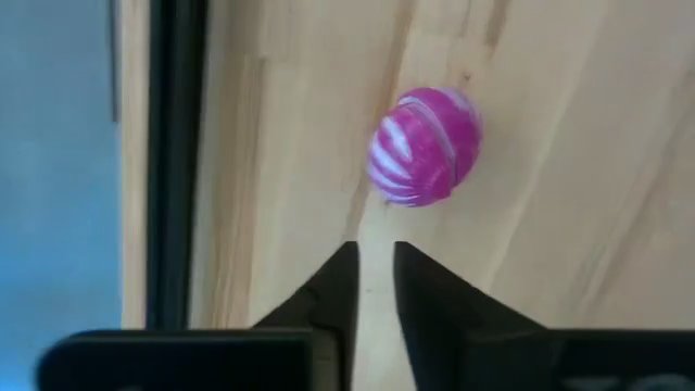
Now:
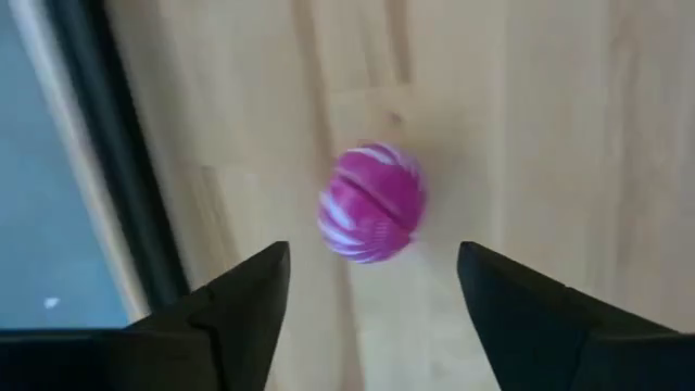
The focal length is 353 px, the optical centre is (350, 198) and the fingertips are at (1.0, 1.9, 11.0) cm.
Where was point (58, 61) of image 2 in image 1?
out of view
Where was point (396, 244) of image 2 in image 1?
[438, 193]
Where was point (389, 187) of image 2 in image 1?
[456, 133]
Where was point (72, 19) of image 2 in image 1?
out of view
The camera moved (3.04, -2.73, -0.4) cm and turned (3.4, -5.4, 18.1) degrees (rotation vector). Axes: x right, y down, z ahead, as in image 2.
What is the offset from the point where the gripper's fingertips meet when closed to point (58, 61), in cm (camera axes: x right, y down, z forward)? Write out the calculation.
In image 1: out of view, so can't triangulate
Depth by eye ≈ 16.0 cm
Right of the camera ≈ -13.4 cm
Down from the camera ≈ -6.3 cm
From the fingertips = (right, down, depth) − fingertips = (-13.4, -6.3, 16.0) − (1.0, 1.9, 11.0) = (-14.4, -8.2, 5.0) cm
Between the fingers? no
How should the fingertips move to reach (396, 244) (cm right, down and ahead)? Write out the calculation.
In image 1: (438, 193)
Lens distortion: small
Without the rotation = (438, 193) rotated by (-3.4, 5.4, -18.1) degrees = (471, 181)
Shift in x = 471 − 396 = 75 px
Pixels from centre = 471 − 350 = 121 px
Depth = (focal length × move right − pixels from centre × move ahead) ÷ shift = (353 × 3.04 − 121 × (-0.4)) ÷ 75 = (1073.12 − (-48.4)) ÷ 75 = 1121.52 ÷ 75 = 15.0 cm
Right of the camera = (x − centre x) × depth ÷ focal length = (396 − 350) × 15.0 ÷ 353 = 2.0 cm
Down from the camera = (y − centre y) × depth ÷ focal length = (244 − 198) × 15.0 ÷ 353 = 2.0 cm
From the fingertips = (right, down, depth) − fingertips = (2.0, 2.0, 15.0) − (1.0, 1.9, 11.0) = (1.0, 0.1, 4.0) cm
Between the fingers? no
